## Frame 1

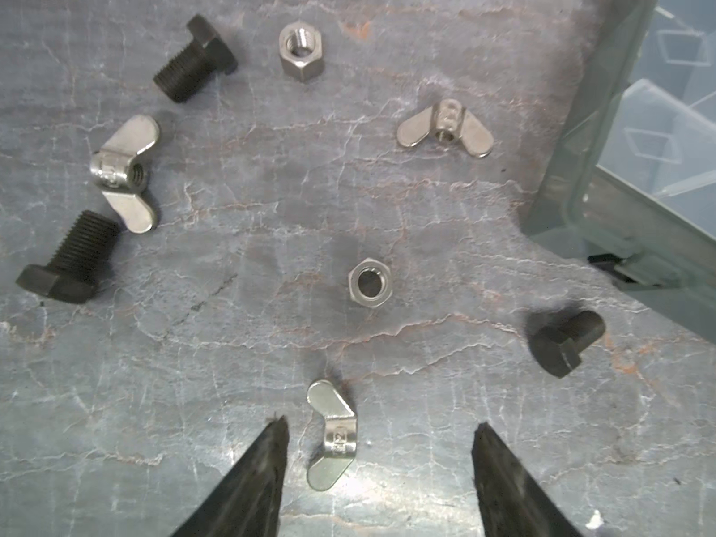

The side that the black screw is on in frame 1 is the left.
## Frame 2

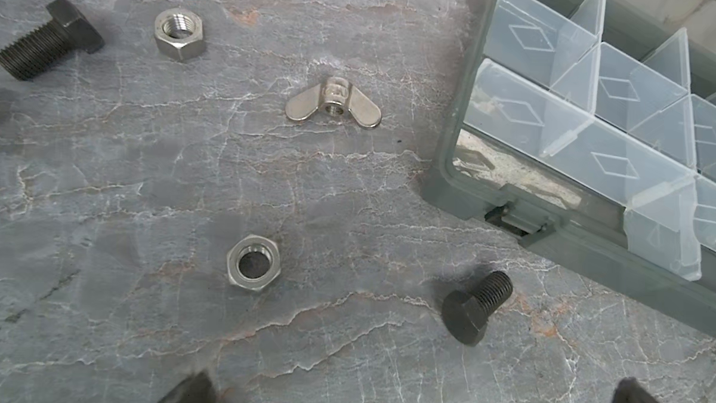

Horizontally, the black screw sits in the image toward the right.
